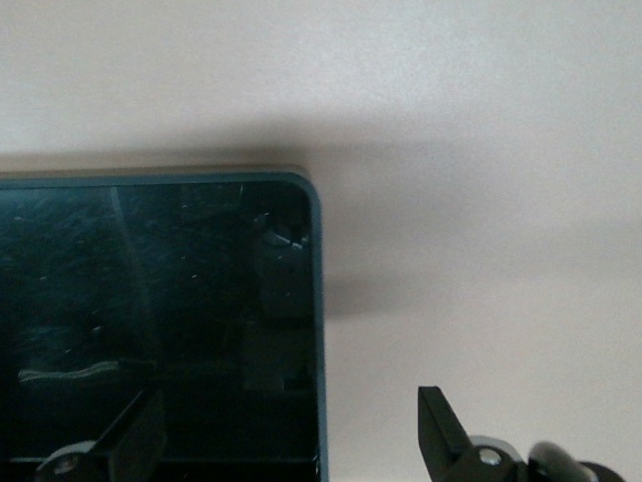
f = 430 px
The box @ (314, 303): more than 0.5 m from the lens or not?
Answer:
no
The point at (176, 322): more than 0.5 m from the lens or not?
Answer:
no
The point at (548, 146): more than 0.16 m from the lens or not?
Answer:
yes
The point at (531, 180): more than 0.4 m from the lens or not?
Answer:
no
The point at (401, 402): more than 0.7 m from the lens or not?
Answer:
no
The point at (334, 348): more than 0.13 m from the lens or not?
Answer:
yes
